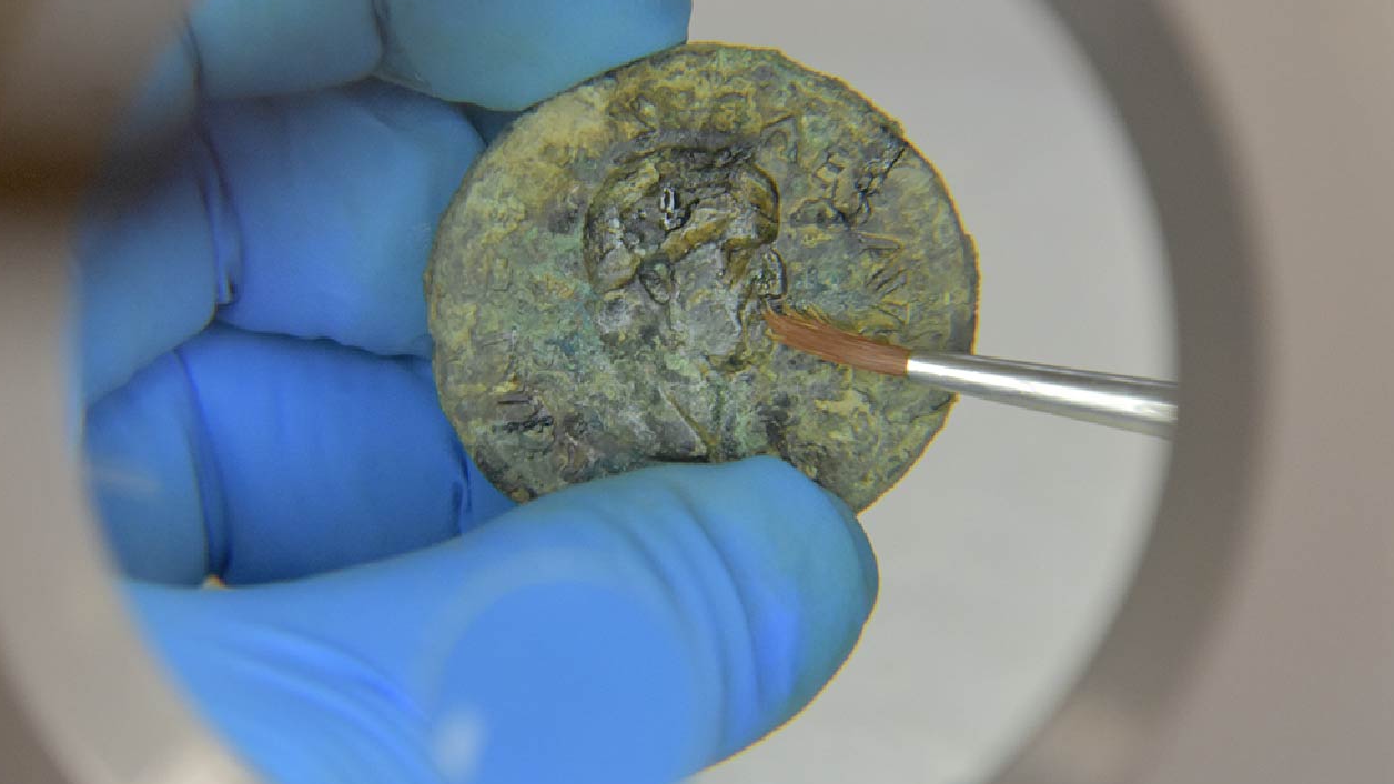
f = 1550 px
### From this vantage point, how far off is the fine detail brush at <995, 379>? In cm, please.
approximately 9.3 centimeters

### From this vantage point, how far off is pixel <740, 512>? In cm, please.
approximately 9.5 centimeters

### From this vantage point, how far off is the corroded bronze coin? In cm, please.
approximately 10.1 centimeters

